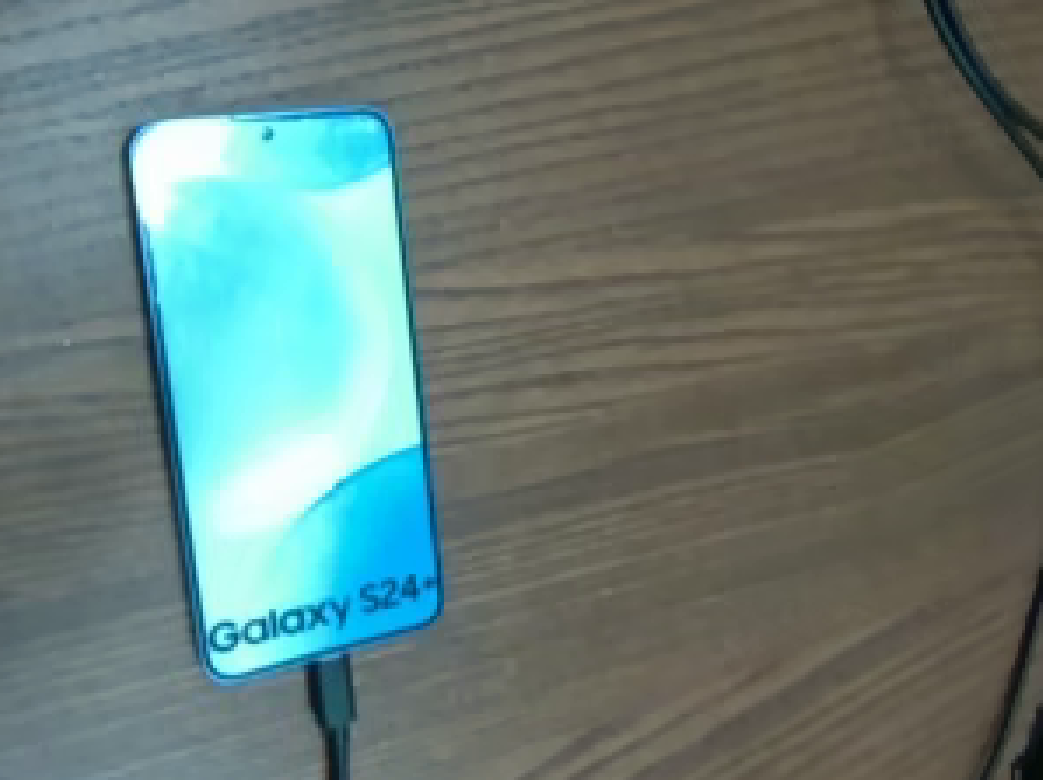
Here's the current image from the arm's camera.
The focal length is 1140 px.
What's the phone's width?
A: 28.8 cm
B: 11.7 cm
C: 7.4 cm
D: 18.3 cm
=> C
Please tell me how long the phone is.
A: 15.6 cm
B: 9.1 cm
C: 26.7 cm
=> A
